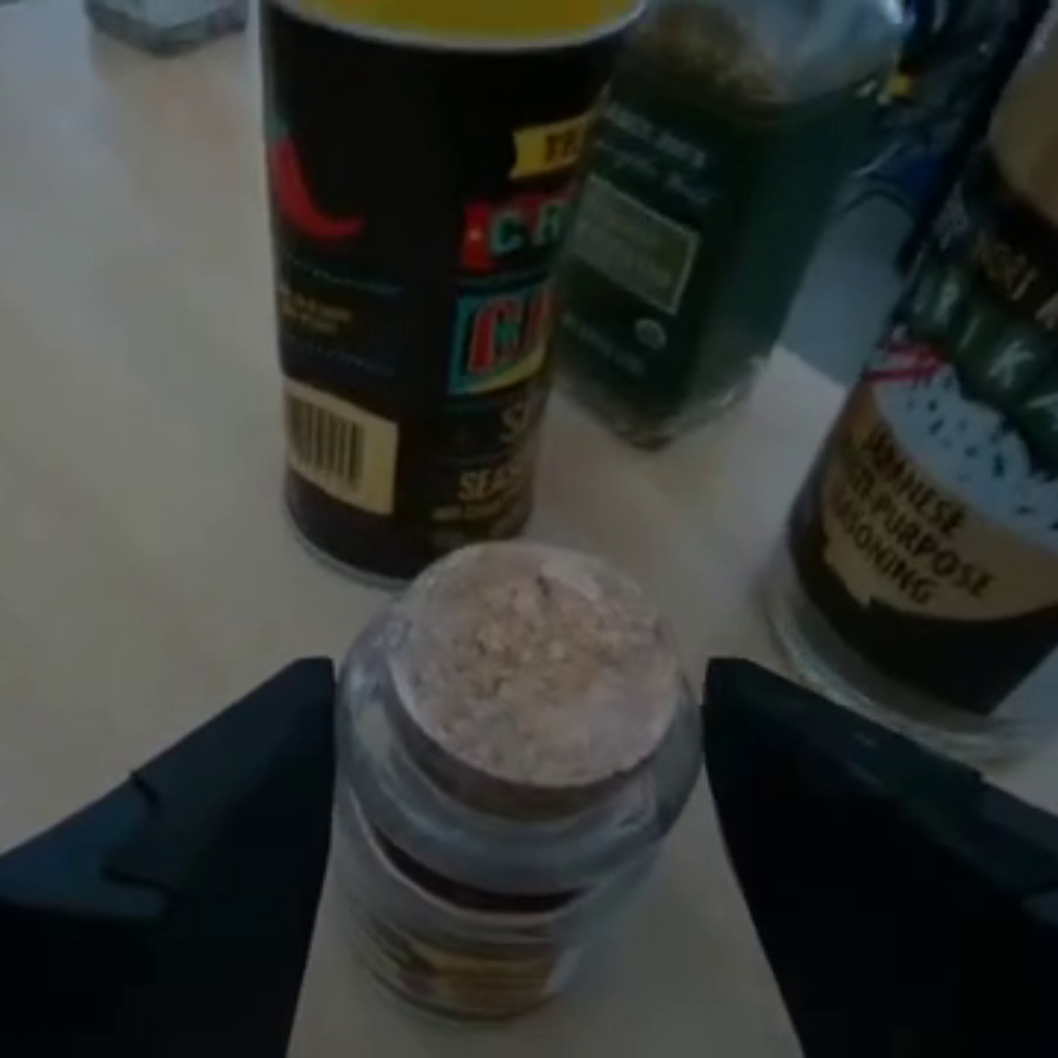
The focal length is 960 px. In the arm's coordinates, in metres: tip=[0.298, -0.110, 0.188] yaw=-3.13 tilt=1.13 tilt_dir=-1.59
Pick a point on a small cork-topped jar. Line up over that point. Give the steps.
Small cork-topped jar: pixel (512, 771)
Going straight down, the gripper lands at: (521, 693)
Offset right in the image ≈ -0.004 m
Offset up in the image ≈ -0.018 m
Image right, in the arm's axes = (cos(yaw), sin(yaw)) = (cos(-3.13), sin(-3.13)) = (-1.000, -0.012)
Image up, in the arm's axes = (-sin(yaw), cos(yaw)) = (0.012, -1.000)
Move = offset right × image right + offset up × image up = -0.004 × (-1.000, -0.012) + (-0.018) × (0.012, -1.000) = (0.004, 0.018) m
Target = tip + move = (0.298, -0.110) + (0.004, 0.018) = (0.302, -0.092) m
Length of the move = √(0.004² + 0.018²) = 0.018 m
Lined up already (within 0.02 m)? 0.018 < 0.02, so yes
